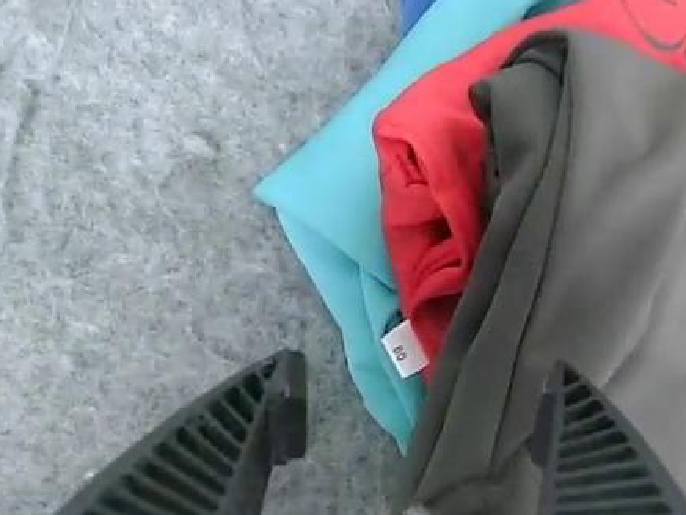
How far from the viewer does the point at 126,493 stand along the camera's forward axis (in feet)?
0.298

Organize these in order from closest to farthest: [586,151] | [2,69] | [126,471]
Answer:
[126,471] < [586,151] < [2,69]

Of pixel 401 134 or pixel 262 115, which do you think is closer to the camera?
pixel 401 134

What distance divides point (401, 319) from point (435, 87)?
72 mm

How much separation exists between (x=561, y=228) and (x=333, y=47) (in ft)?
0.414

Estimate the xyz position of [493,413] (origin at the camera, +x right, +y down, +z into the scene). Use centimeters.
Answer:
(3.4, 3.6, 16.0)

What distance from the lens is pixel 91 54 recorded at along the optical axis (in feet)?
0.748

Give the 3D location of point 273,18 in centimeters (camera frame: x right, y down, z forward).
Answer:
(-2.3, -8.1, 24.0)

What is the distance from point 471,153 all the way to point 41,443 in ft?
0.521

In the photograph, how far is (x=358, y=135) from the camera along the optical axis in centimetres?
22.2

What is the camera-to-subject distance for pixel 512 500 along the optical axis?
16.7cm

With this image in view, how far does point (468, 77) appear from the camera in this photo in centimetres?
18.9

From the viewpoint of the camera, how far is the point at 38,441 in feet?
0.734

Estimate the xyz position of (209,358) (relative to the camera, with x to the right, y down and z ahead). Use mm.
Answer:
(-44, 33, 234)

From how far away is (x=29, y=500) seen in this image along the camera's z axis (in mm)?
223

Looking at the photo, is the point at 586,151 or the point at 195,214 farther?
the point at 195,214

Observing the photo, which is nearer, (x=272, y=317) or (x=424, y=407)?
(x=424, y=407)

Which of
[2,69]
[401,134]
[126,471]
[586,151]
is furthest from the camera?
[2,69]

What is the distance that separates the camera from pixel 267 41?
0.239 m

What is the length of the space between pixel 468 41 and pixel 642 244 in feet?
0.282

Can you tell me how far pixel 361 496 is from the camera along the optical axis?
0.245 m

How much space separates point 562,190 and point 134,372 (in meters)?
0.149

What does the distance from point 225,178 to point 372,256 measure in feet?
0.189
